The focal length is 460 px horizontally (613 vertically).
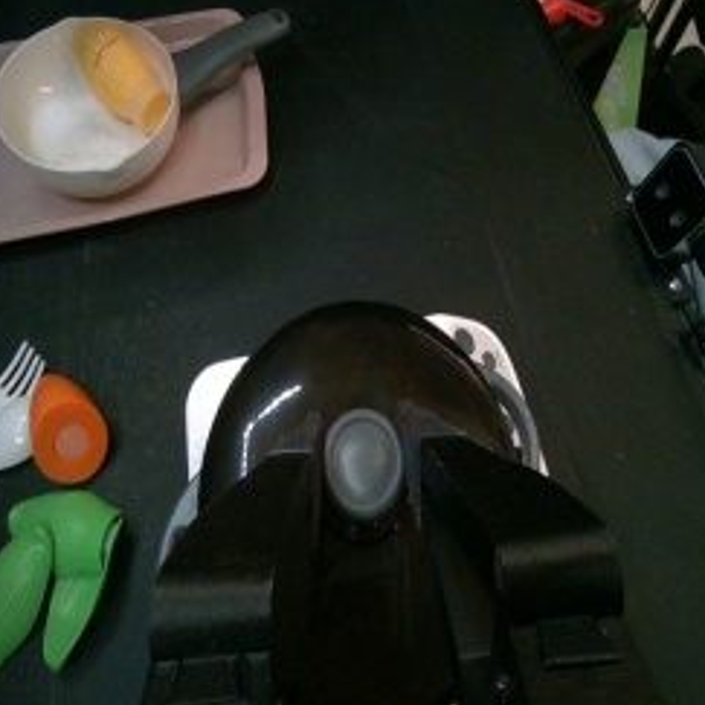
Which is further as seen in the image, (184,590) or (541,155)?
(541,155)

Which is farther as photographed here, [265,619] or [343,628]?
[343,628]

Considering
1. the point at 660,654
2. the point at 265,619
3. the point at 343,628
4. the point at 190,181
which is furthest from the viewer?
the point at 190,181

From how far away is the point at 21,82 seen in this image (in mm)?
314

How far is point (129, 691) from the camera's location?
8.57 inches

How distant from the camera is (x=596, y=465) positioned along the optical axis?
0.267 m

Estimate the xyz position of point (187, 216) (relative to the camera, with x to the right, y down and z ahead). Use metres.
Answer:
(-0.115, -0.071, 0.317)

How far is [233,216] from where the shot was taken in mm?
318

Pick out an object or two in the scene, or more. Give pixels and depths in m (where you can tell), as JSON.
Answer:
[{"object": "grey knob", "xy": [358, 459]}, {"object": "carrot", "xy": [68, 430], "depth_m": 0.242}, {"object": "pot lid", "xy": [352, 425]}]

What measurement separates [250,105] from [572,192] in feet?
0.804

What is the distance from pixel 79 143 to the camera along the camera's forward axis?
1.086ft

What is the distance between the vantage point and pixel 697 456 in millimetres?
271

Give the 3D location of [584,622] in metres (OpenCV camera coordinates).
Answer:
(0.037, 0.032, 0.071)

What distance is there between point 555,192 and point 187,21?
31.3 cm

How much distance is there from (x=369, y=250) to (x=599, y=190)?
0.177m

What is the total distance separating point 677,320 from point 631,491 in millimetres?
103

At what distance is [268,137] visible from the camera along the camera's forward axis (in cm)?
34.4

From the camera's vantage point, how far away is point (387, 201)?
1.070 feet
